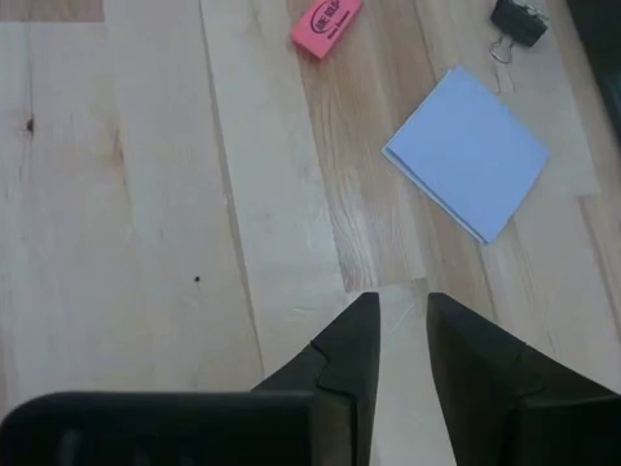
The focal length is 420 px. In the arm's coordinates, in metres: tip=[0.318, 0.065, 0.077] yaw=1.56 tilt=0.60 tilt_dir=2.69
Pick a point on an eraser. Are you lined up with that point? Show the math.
Eraser: at (325, 21)
Spot straight below the gripper: (329, 308)
Offset right in the picture ~ -0.006 m
Offset up in the picture ~ 0.148 m
Picture right, in the arm's axes = (cos(yaw), sin(yaw)) = (cos(1.56), sin(1.56)) = (0.011, 1.000)
Picture up, in the arm's axes = (-sin(yaw), cos(yaw)) = (-1.000, 0.011)
Move = offset right * picture right + offset up * picture up = -0.006 * (0.011, 1.000) + 0.148 * (-1.000, 0.011) = (-0.148, -0.004) m
Target = tip + move = (0.318, 0.065) + (-0.148, -0.004) = (0.170, 0.061) m
Length of the move = sqrt((-0.148)**2 + (-0.004)**2) = 0.148 m
Lined up (within 0.02 m)? 0.148 >= 0.02, so no
